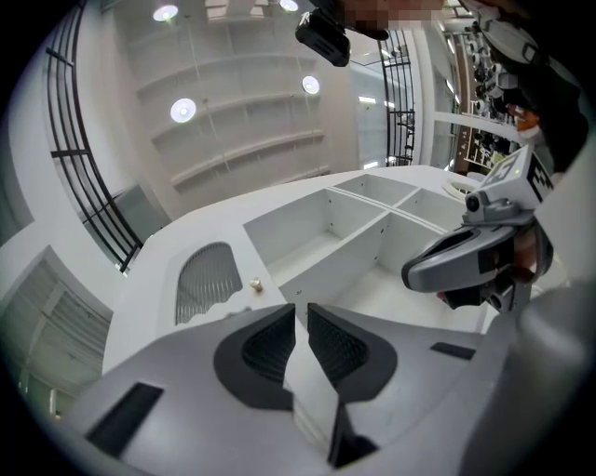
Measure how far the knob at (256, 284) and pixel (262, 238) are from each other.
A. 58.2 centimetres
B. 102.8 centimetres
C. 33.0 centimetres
C. 33.0 centimetres
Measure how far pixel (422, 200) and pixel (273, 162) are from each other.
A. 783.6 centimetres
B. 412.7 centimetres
B. 412.7 centimetres
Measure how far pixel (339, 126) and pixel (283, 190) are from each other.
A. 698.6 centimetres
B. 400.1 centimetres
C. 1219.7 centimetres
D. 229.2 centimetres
B. 400.1 centimetres
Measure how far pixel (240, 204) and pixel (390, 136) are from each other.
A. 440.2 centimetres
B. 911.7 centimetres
A. 440.2 centimetres
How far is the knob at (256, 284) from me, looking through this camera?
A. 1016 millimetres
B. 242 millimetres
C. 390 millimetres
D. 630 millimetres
B. 242 millimetres
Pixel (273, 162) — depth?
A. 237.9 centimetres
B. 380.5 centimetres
B. 380.5 centimetres
